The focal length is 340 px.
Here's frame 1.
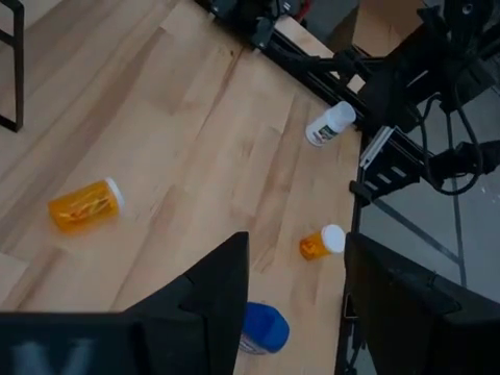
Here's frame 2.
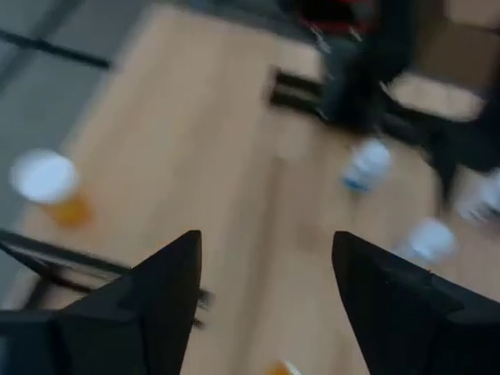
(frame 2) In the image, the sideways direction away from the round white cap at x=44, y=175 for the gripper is right.
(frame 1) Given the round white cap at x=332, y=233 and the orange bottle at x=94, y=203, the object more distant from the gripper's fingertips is the round white cap.
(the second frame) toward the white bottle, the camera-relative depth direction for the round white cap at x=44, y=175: farther
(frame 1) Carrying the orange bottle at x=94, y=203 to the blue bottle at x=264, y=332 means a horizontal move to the right in the frame.
